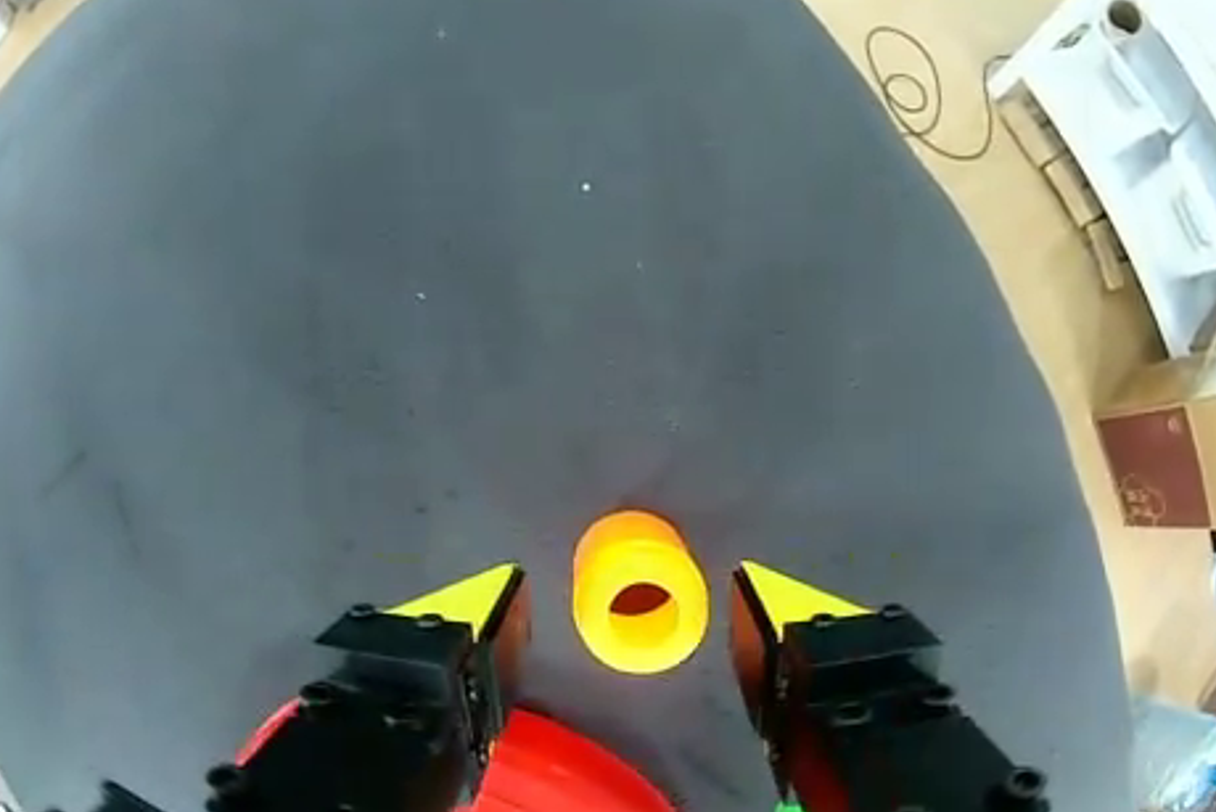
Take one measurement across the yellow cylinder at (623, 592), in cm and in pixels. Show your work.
Physical size ≈ 2.9 cm
Endpoints: (574, 592), (704, 592)
Size in pixels = 704 - 574 = 130 px
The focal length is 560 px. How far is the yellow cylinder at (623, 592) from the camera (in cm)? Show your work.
Distance = focal length × physical size / size in pixels = 560 × 2.9 / 130 = 12.5 cm
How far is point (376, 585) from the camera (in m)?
0.145
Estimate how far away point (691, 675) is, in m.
0.147
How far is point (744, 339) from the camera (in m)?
0.162
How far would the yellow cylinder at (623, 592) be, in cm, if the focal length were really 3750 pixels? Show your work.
Distance = focal length × physical size / size in pixels = 3750 × 2.9 / 130 = 83.7 cm
